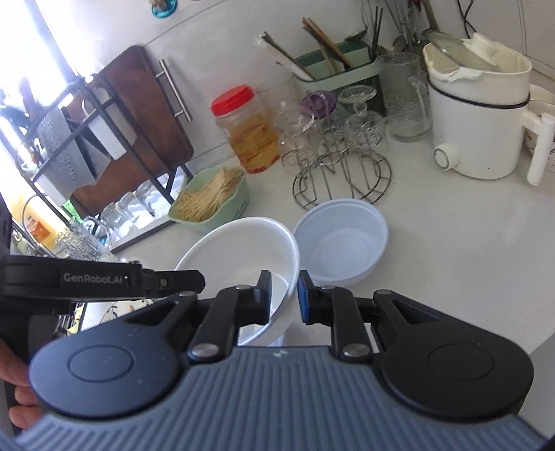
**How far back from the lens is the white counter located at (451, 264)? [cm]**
Its depth is about 25.4cm.

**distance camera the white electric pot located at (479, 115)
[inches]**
Around 9.3in.

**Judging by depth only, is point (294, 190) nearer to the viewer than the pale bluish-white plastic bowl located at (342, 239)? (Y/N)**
N

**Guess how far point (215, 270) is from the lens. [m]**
Its depth is about 0.199m.

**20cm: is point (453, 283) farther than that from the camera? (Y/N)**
Y

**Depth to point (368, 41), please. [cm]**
Depth: 41.9cm.

